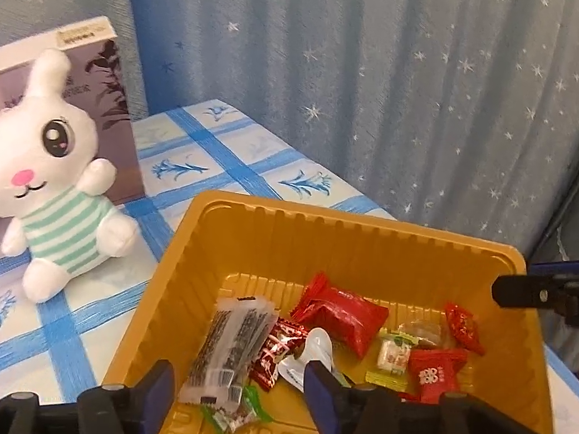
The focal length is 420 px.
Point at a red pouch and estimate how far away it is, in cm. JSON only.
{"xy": [350, 319], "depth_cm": 29.3}
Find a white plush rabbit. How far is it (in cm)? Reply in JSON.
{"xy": [32, 166], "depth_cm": 28.4}
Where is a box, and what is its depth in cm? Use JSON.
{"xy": [93, 88], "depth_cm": 33.8}
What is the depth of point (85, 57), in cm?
31.4
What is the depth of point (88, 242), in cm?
33.1
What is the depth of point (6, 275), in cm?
36.6
